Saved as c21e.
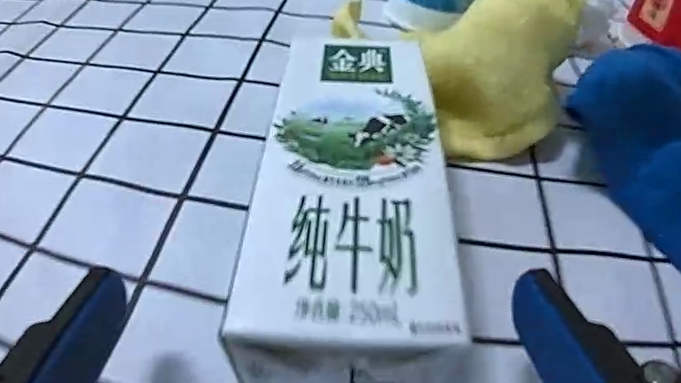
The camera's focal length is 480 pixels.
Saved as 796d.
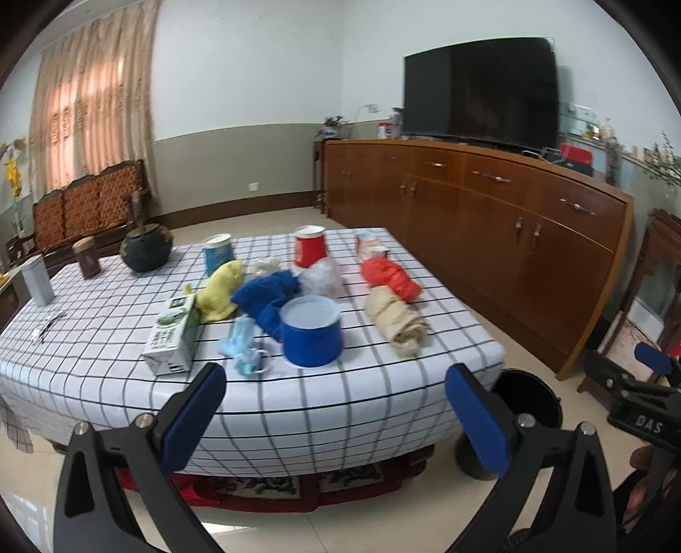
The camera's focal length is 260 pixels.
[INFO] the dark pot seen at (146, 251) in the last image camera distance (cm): 46.8
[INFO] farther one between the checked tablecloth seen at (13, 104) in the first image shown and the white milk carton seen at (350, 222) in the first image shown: checked tablecloth
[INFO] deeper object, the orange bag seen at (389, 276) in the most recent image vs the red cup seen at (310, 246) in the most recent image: red cup
